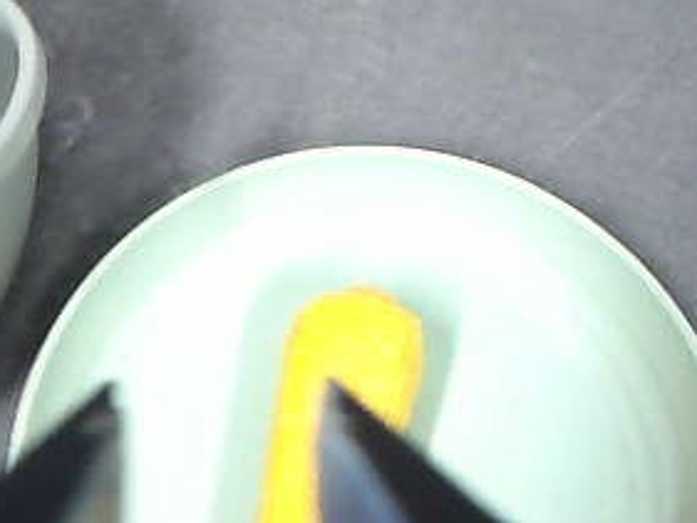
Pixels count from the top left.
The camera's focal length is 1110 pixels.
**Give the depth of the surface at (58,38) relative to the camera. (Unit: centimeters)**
Roughly 41.7cm.

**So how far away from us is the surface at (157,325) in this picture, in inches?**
Roughly 14.0in.

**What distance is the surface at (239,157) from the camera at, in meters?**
Roughly 0.391m.

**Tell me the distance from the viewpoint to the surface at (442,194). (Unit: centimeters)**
Roughly 35.8cm.

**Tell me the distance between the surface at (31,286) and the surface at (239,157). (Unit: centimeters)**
Roughly 8.5cm.

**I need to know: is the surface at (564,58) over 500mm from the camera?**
No.

